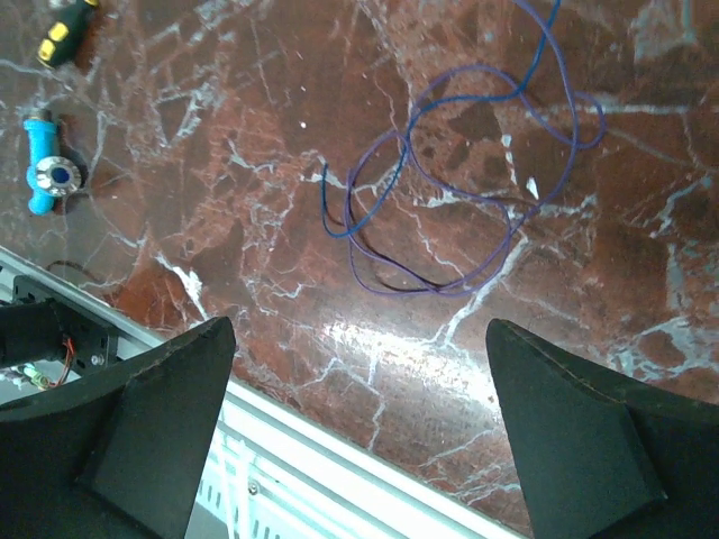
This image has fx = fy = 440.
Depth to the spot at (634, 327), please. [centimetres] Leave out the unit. 21.8
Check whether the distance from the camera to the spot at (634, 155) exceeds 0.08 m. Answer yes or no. yes
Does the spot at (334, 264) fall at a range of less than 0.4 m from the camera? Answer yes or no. yes
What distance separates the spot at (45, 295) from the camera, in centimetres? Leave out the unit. 48.2
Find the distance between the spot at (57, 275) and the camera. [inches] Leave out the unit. 19.4
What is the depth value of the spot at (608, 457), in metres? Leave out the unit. 0.075
